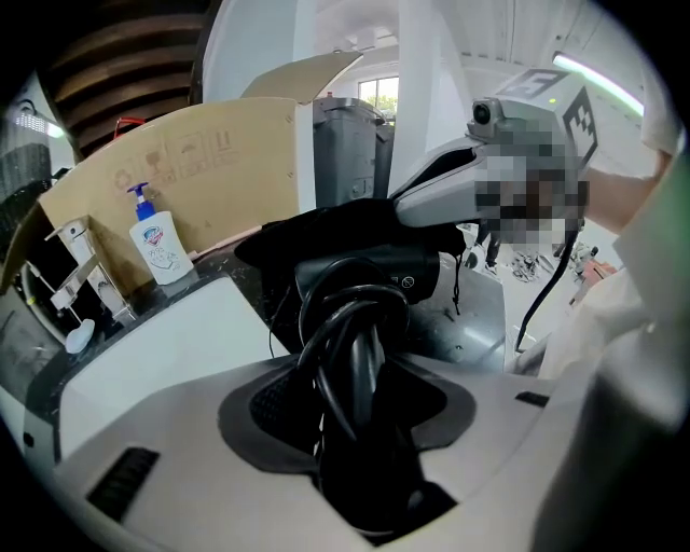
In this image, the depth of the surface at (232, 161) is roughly 0.230 meters.
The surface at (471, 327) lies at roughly 0.162 meters from the camera.
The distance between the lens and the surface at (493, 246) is 1.550 meters.
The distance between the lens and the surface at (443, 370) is 0.070 meters.
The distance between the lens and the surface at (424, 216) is 0.106 meters.
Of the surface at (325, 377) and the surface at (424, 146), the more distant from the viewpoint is the surface at (424, 146).
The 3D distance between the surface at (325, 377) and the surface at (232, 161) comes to 0.371 meters.
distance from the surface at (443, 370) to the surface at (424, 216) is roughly 0.099 meters
